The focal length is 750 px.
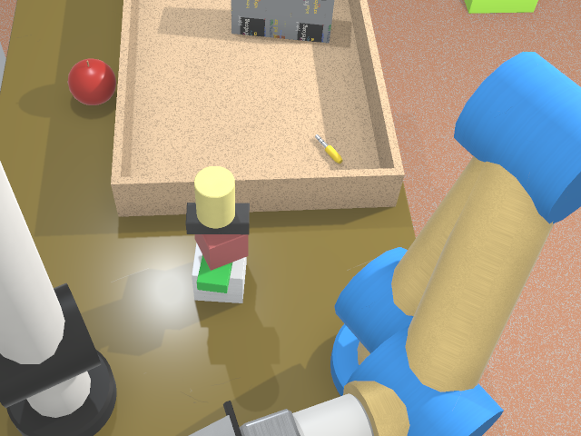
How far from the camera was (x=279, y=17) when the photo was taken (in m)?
1.248

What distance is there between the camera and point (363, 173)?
1032mm

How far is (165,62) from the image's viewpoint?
4.061ft

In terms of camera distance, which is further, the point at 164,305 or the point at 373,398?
the point at 164,305

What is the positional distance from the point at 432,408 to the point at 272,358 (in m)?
0.283

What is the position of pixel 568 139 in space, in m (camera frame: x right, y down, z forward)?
(0.235, -0.066, 0.630)

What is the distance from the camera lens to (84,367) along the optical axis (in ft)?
2.517

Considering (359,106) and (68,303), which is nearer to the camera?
(68,303)

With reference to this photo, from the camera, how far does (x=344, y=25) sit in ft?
4.308

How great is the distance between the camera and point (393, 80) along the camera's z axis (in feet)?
8.383

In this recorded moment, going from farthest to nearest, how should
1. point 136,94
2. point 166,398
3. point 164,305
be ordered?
point 136,94 > point 164,305 > point 166,398

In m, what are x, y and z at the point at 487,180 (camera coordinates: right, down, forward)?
(0.181, -0.035, 0.686)

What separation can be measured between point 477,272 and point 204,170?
323 millimetres

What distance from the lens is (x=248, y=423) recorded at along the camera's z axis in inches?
27.58

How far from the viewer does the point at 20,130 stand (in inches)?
44.92

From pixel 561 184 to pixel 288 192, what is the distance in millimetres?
474

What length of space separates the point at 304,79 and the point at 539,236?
0.634 metres

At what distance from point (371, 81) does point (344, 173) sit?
0.216 metres

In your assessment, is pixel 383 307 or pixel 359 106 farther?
pixel 359 106

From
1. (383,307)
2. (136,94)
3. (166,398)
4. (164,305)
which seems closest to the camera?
(383,307)

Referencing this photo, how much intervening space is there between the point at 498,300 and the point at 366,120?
54.8 centimetres

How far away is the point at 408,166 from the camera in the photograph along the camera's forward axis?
2338 millimetres

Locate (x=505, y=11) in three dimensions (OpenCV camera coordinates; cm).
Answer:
(80.0, -76.9, 278.1)
